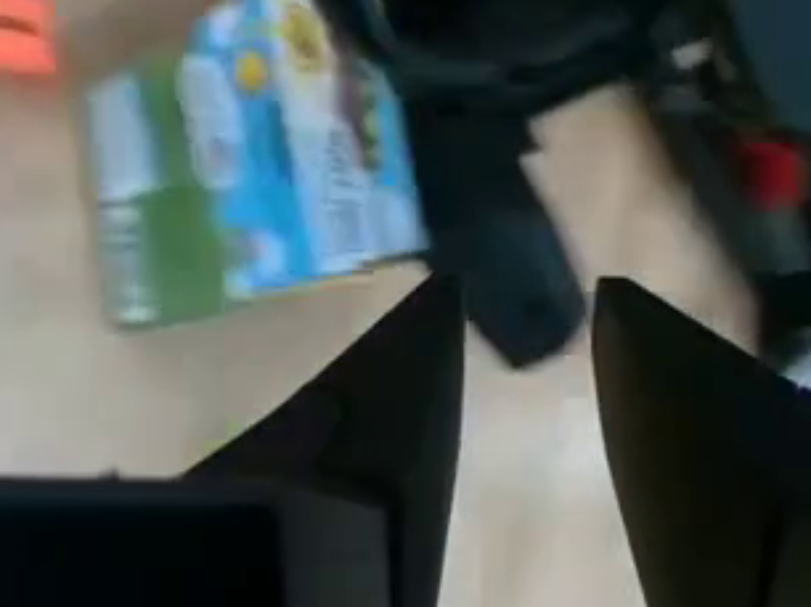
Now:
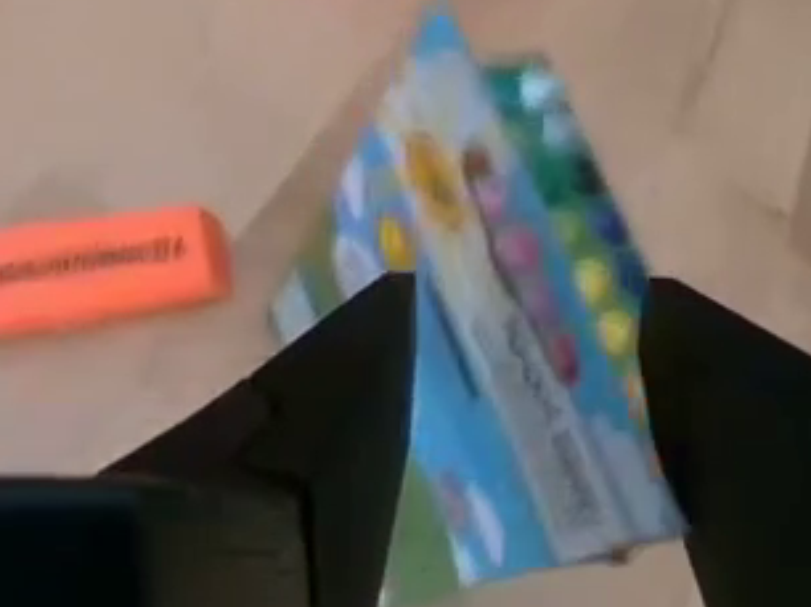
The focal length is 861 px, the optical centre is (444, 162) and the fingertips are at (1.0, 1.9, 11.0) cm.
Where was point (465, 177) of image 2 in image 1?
[328, 40]
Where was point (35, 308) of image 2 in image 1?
out of view
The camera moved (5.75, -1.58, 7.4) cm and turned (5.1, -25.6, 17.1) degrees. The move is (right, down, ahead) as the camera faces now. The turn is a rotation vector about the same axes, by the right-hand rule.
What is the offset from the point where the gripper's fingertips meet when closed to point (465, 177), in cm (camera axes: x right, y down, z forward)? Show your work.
Same point in image 1: (328, 40)
Lens distortion: small
With the camera's turn undone = (328, 40) rotated by (-5.1, 25.6, -17.1) degrees = (695, 96)
Disparity in x = 695 − 465 = 230 px
Pixels from centre = 695 − 444 = 251 px
Depth = (focal length × move right − pixels from centre × move ahead) / disparity = (861 × 5.75 − 251 × 7.4) / 230 = (4950.75 − 1857.4) / 230 = 3093.35 / 230 = 13.4 cm
Right of the camera = (x − centre x) × depth / focal length = (465 − 444) × 13.4 / 861 = 0.3 cm
Down from the camera = (y − centre y) × depth / focal length = (177 − 162) × 13.4 / 861 = 0.2 cm
From the fingertips = (right, down, depth) − fingertips = (0.3, 0.2, 13.4) − (1.0, 1.9, 11.0) = (-0.7, -1.7, 2.4) cm
If I closed now, would that point be between the fingertips? no
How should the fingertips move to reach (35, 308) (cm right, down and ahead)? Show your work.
Same point in image 1: out of view, so can't triangulate
Depth by eye ≈ 18.6 cm
Right of the camera = (x − centre x) × depth / focal length = (35 − 444) × 18.6 / 861 = -8.8 cm
Down from the camera = (y − centre y) × depth / focal length = (308 − 162) × 18.6 / 861 = 3.2 cm
From the fingertips = (right, down, depth) − fingertips = (-8.8, 3.2, 18.6) − (1.0, 1.9, 11.0) = (-9.8, 1.3, 7.6) cm
If I closed now, would that point be between the fingertips? no
